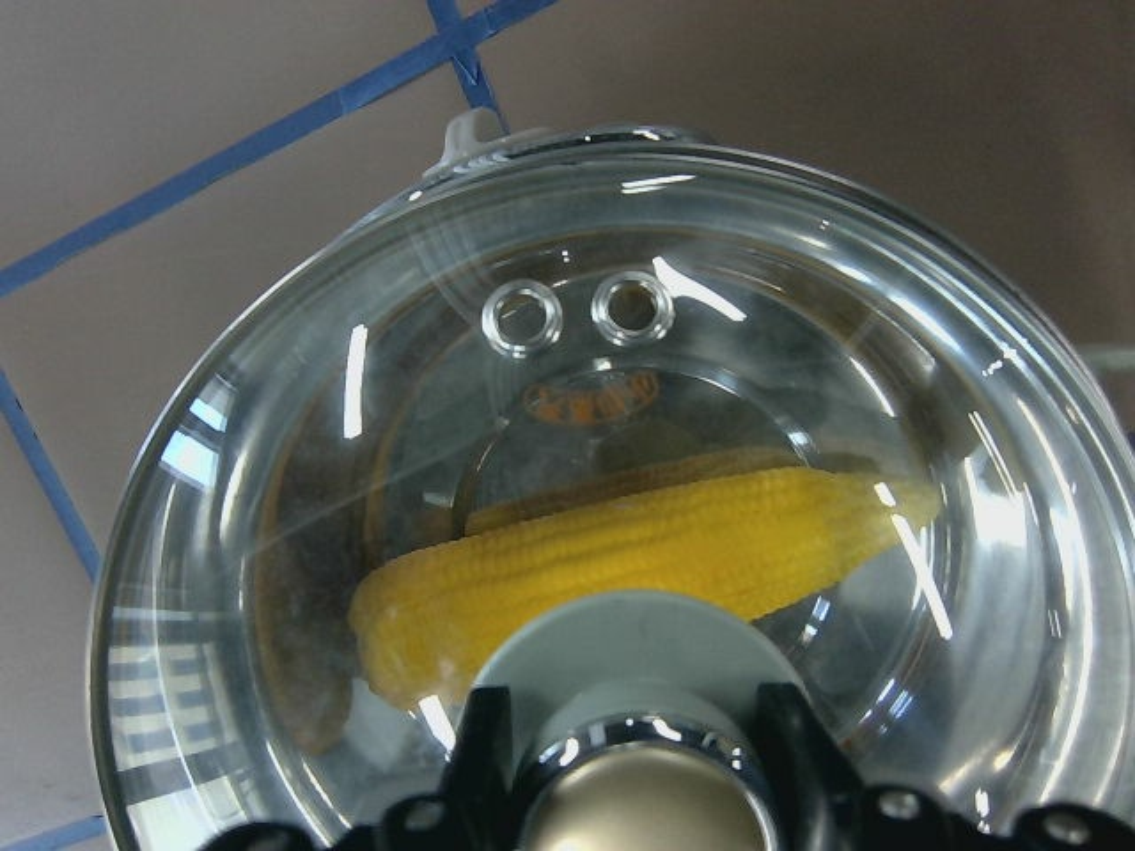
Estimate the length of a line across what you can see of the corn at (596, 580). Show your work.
Real size ≈ 16.8 cm
Edges: (360, 647), (929, 488)
Size in pixels = √((929 - 360)² + (647 - 488)²) = 591 px
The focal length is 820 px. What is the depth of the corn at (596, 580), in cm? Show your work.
Depth = focal length · real size / size in pixels = 820 · 16.8 / 591 = 23.3 cm
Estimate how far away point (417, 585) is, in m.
0.239
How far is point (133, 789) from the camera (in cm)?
19.4
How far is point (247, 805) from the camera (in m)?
0.214
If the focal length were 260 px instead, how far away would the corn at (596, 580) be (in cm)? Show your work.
Depth = focal length · real size / size in pixels = 260 · 16.8 / 591 = 7.4 cm
